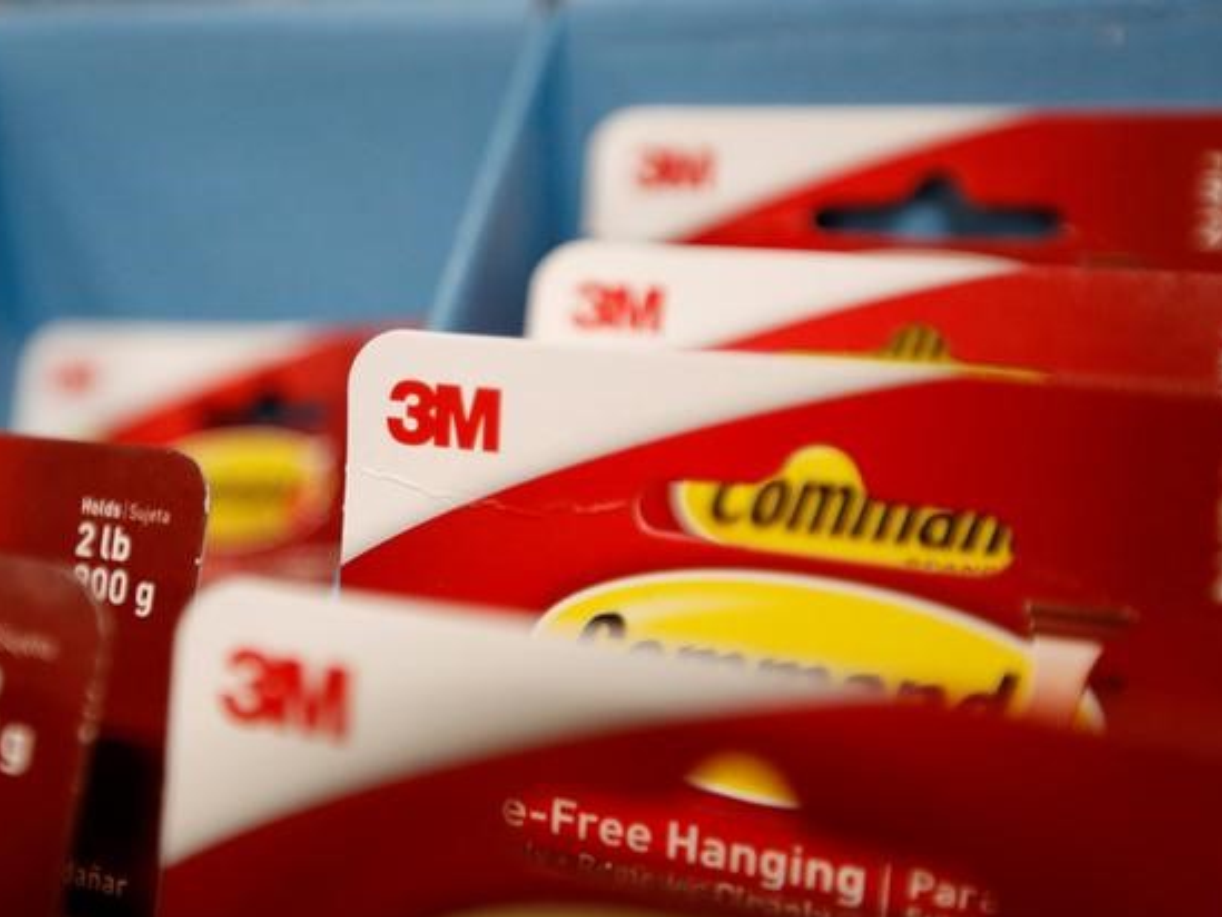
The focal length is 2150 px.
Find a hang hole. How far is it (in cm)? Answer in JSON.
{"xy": [940, 217], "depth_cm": 29.5}
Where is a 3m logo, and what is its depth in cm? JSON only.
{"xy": [288, 695], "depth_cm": 20.5}
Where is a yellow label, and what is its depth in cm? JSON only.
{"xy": [829, 637], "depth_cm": 22.8}
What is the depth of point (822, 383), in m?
0.23
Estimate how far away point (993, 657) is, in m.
0.22
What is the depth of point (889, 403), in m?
0.23
